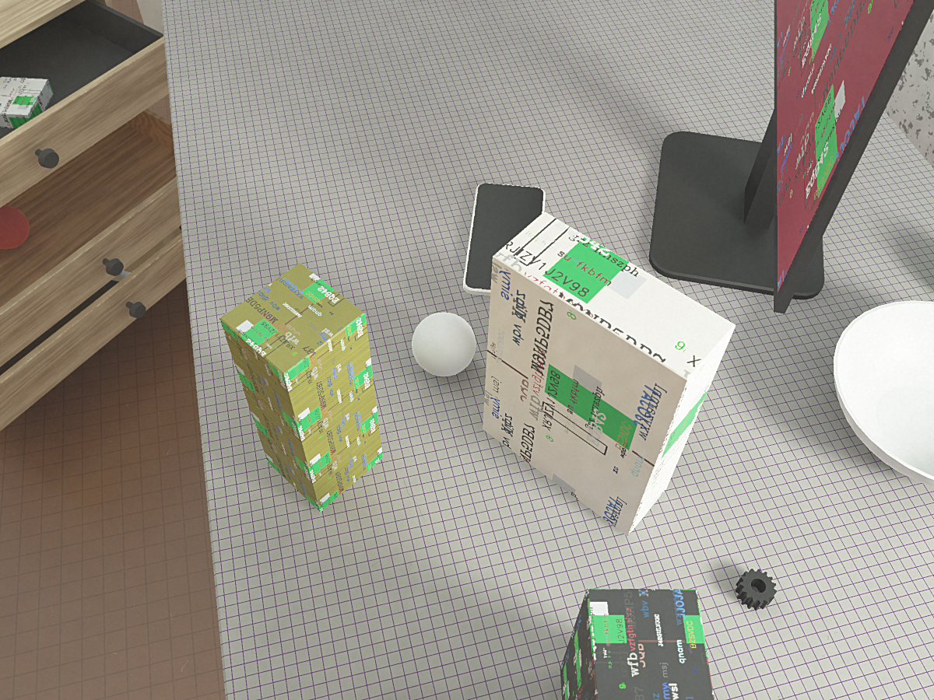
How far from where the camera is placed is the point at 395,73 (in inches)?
41.31

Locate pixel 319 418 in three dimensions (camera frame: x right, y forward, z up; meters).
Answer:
(-0.104, 0.614, -0.048)

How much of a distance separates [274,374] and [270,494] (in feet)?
0.607

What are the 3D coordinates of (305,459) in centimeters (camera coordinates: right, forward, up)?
(-11.7, 63.6, -8.0)

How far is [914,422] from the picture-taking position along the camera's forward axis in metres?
0.759

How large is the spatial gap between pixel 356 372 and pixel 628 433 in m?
0.194

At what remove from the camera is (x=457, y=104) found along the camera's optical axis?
1.016m

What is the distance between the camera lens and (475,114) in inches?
39.59

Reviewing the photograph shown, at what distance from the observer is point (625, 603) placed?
1.651 feet

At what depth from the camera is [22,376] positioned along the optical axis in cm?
130.7

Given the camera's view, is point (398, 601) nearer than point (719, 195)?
Yes

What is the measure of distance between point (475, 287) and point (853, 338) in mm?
342

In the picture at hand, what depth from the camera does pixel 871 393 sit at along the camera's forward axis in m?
0.775

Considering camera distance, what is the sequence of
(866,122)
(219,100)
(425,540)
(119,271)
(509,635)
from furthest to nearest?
1. (119,271)
2. (219,100)
3. (425,540)
4. (509,635)
5. (866,122)

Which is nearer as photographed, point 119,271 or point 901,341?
point 901,341

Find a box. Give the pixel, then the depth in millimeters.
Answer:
[595, 368], 578 millimeters

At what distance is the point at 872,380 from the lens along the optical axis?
780 mm

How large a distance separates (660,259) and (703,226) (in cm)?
6.8
